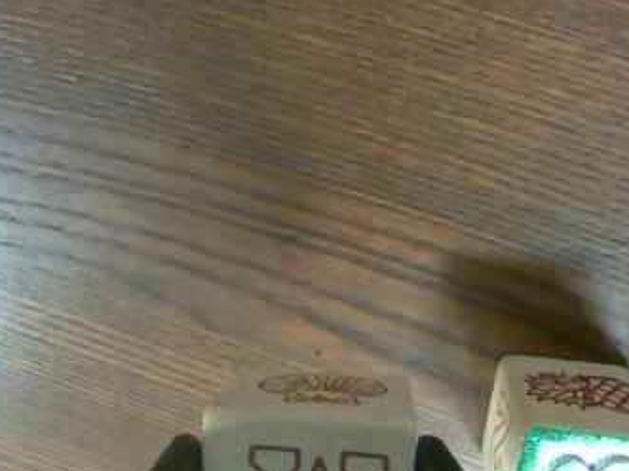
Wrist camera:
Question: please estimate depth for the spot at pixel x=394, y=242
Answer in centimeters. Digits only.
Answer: 14.1

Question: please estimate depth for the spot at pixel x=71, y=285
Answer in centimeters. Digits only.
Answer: 15.4

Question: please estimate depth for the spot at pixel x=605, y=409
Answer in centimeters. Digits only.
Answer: 12.0

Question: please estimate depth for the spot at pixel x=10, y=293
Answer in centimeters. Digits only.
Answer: 15.7

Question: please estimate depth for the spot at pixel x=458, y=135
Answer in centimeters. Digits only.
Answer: 13.3

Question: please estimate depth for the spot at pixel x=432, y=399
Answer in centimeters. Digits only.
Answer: 15.1

